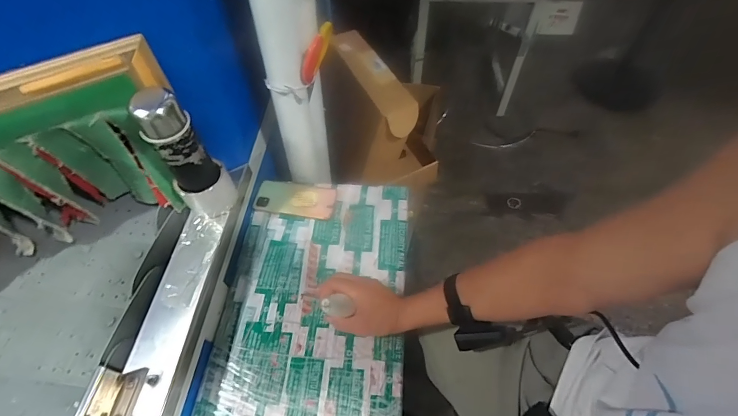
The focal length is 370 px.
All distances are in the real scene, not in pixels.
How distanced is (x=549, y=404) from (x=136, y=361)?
0.579 metres

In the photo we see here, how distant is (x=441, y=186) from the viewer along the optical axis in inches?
64.74

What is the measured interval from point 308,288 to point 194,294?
7.30 inches

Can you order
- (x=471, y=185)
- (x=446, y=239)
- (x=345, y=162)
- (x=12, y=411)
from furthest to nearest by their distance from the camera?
(x=471, y=185), (x=446, y=239), (x=345, y=162), (x=12, y=411)

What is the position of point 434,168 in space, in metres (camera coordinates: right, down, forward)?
(0.187, -0.114, 1.062)

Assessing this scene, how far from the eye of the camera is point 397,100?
2.835ft

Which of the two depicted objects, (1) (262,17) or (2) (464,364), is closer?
(1) (262,17)

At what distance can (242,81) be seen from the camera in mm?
694

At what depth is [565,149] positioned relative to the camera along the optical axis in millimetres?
1840

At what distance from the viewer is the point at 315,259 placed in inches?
27.76

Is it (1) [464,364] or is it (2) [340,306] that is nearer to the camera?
(2) [340,306]

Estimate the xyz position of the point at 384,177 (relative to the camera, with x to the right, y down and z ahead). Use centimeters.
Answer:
(5.0, -9.9, 119.9)

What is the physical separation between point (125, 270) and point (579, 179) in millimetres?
1703

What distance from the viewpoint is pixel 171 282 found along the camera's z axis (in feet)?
1.968

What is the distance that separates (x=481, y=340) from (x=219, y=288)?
452 millimetres

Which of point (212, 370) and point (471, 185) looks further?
point (471, 185)

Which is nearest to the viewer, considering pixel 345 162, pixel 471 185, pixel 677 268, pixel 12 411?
pixel 677 268

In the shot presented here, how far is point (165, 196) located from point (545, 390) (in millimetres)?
676

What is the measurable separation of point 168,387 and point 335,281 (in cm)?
27.8

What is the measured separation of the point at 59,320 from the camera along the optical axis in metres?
0.615

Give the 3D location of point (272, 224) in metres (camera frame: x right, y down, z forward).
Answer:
(-0.194, 0.033, 0.748)

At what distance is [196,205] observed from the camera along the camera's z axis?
2.120 ft

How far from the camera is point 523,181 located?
1683 mm
